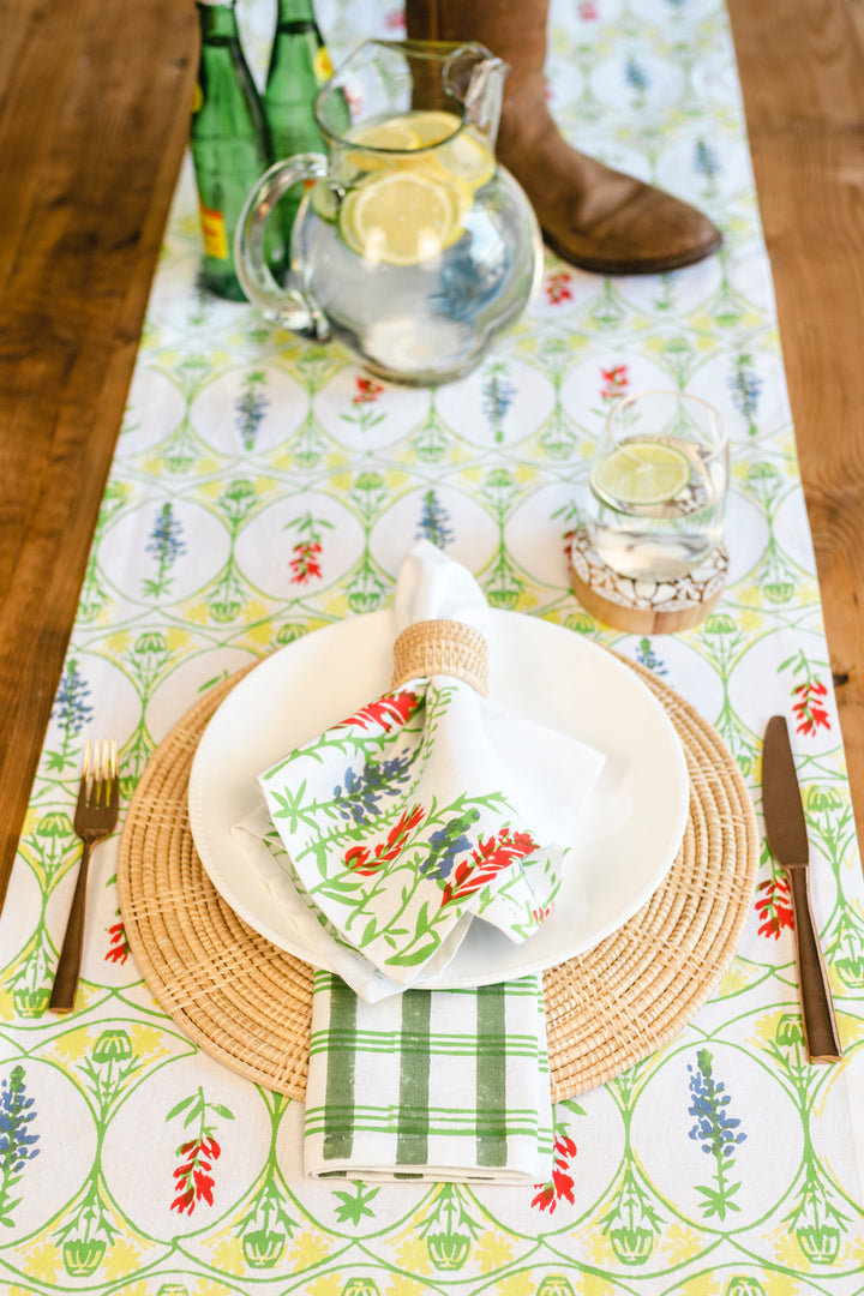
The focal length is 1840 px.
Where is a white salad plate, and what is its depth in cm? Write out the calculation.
Pixel: (523, 684)
Edge pixels: (197, 759), (687, 801)
Size in the image = sqrt((687 - 197)**2 + (801 - 759)**2) = 492 px
Real size ~ 28.3 cm
Depth = focal length * real size / size in the image = 1840 * 28.3 / 492 = 105.8 cm
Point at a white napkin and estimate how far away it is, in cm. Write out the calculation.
Pixel: (430, 801)
Edge pixels: (400, 984), (469, 576)
Size in the image = sqrt((469 - 400)**2 + (984 - 576)**2) = 414 px
Real size ~ 22.5 cm
Depth = focal length * real size / size in the image = 1840 * 22.5 / 414 = 100.0 cm
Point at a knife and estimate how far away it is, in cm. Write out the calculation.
Pixel: (798, 885)
Edge pixels: (772, 715), (827, 1060)
Size in the image = sqrt((827 - 772)**2 + (1060 - 715)**2) = 349 px
Real size ~ 20.0 cm
Depth = focal length * real size / size in the image = 1840 * 20.0 / 349 = 105.4 cm
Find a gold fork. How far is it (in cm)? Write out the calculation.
Pixel: (90, 832)
Edge pixels: (61, 1011), (105, 742)
Size in the image = sqrt((105 - 61)**2 + (1011 - 742)**2) = 273 px
Real size ~ 16.2 cm
Depth = focal length * real size / size in the image = 1840 * 16.2 / 273 = 109.2 cm
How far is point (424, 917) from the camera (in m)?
0.956
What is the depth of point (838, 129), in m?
1.584
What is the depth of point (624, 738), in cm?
106.3
